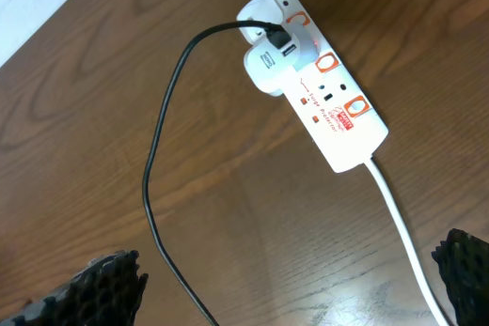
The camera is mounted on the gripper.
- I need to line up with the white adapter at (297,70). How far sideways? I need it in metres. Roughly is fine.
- I'd say 0.02 metres to the right.
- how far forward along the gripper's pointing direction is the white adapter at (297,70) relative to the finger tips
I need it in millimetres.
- 222 millimetres or so.
